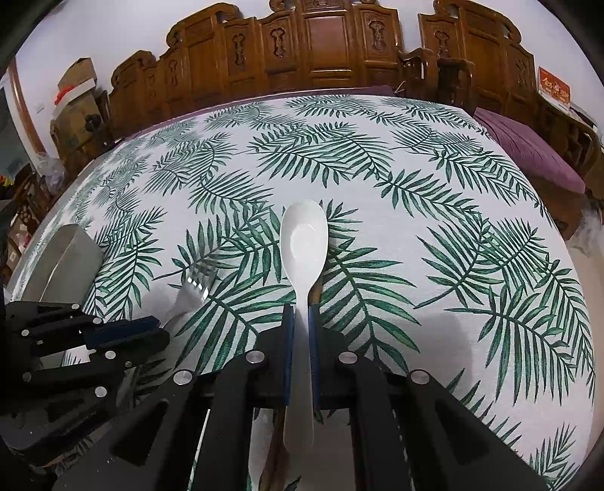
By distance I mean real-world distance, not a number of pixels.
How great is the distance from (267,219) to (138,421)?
180 millimetres

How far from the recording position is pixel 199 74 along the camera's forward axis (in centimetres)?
95.4

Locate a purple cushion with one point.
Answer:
[529,151]

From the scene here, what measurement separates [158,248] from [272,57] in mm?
1183

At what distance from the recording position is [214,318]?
15.0 centimetres

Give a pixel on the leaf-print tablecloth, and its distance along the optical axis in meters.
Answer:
[378,159], 0.241 meters

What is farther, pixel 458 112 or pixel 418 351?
pixel 458 112

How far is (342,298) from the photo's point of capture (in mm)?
147

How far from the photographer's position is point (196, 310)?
0.510 ft

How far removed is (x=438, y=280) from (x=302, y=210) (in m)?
0.11

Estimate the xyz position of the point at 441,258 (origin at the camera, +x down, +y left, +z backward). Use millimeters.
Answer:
(2, -106, -151)

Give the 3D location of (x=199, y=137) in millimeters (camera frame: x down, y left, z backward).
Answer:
(-234, 201, -391)

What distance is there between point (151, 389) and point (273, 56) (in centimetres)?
131.5

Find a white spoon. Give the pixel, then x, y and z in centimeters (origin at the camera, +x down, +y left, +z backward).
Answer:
[304,242], at (-0.8, -0.3, -15.5)

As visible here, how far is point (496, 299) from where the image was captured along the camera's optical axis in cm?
12.2

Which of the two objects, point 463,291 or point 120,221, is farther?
point 120,221

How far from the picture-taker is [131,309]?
0.532ft

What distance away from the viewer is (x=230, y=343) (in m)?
0.14

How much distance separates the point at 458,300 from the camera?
0.13 meters

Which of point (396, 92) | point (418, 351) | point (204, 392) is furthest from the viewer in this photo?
point (396, 92)
